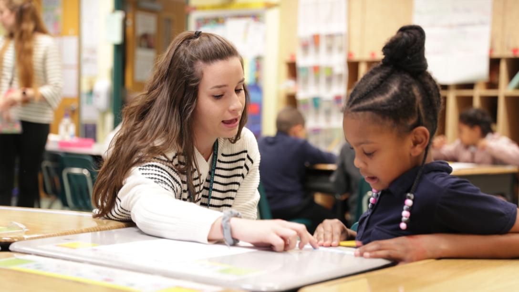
Depth to the wristwatch, please. (Unit: m)
1.71

Tell me how far into the scene the whiteboard on desk sits, measured from the camera. (Unit: m)
1.58

Any idea how far the whiteboard on desk at (204, 258) is from the teal lanyard at (212, 173) (m)?
0.54

At what distance from the camera does the teal lanyard appear (m)?
2.11

how far is it the wristwatch at (228, 226) to the spot at pixel (384, 99)
(Unit: m)
0.36

the depth at the spot at pixel (396, 200) (m)?
1.76

Estimate the camera's range to the spot at pixel (384, 99). (Unit: m)
1.71

Nearer to camera: the spot at pixel (417, 163), or the spot at pixel (202, 114)?
spot at pixel (417, 163)

